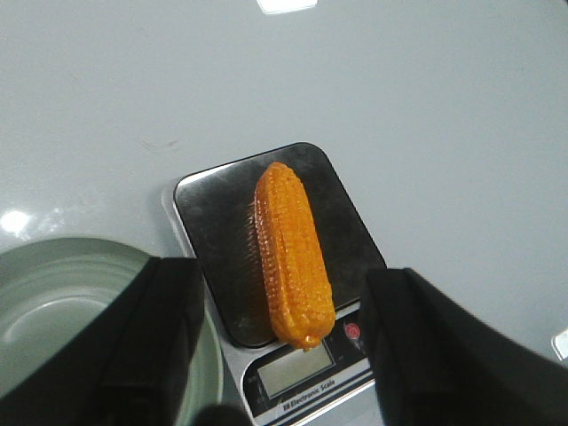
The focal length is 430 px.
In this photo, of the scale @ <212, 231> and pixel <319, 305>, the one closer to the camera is pixel <319, 305>.
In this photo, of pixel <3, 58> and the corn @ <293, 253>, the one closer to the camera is the corn @ <293, 253>.
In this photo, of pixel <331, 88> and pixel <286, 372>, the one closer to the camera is pixel <286, 372>.
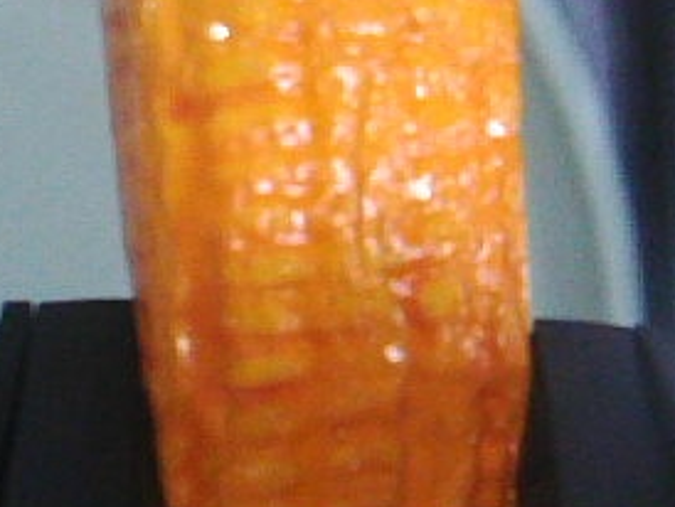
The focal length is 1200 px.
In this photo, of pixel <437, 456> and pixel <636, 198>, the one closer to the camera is pixel <437, 456>.
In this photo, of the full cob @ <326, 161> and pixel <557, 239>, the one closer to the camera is the full cob @ <326, 161>.
